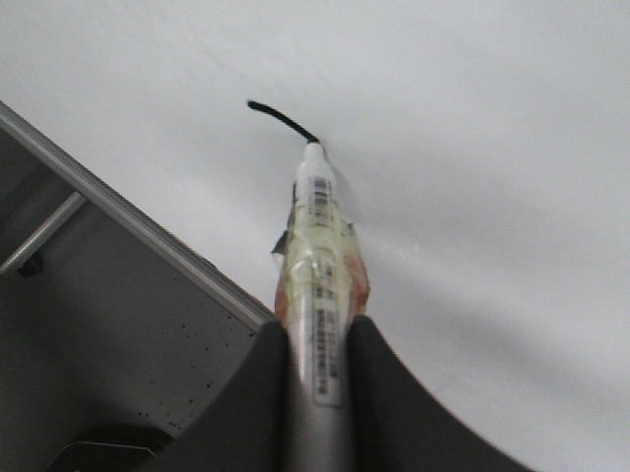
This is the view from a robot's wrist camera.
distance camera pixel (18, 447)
Approximately 1011 millimetres

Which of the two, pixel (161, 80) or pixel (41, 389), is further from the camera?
Pixel (41, 389)

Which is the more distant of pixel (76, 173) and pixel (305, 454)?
Pixel (76, 173)

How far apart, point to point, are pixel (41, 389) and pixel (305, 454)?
Approximately 1178 millimetres

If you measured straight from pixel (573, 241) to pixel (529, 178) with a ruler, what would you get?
Approximately 22 millimetres

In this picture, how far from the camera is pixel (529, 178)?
Approximately 131 millimetres

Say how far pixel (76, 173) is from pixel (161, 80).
Approximately 112 millimetres

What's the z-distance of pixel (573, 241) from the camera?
Approximately 134 millimetres

